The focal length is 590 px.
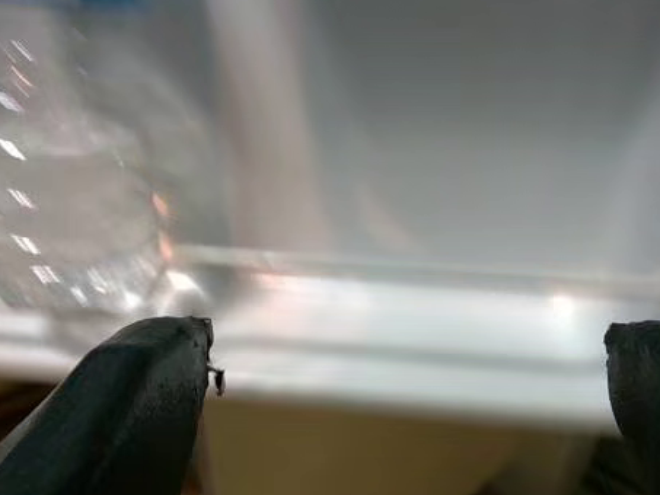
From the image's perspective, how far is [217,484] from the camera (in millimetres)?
447

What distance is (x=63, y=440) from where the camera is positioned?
62mm

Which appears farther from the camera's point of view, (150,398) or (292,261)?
(292,261)

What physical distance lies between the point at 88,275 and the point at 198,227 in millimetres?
44

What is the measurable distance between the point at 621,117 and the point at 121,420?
0.569 feet

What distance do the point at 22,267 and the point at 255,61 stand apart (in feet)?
0.372

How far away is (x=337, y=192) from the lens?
222mm

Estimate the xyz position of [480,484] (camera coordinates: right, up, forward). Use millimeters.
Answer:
(206, -325, 781)

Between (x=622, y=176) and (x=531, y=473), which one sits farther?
(x=531, y=473)

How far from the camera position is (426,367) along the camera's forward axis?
19.9 centimetres

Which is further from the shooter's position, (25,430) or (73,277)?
(73,277)

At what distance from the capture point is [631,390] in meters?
0.088

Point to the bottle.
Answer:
(48, 182)

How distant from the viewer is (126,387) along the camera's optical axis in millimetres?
71

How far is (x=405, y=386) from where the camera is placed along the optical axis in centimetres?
19.7

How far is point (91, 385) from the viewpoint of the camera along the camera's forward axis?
70mm

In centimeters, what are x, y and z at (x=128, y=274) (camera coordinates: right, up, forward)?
(-7.6, -1.0, 22.9)

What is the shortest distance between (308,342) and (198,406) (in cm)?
12.0
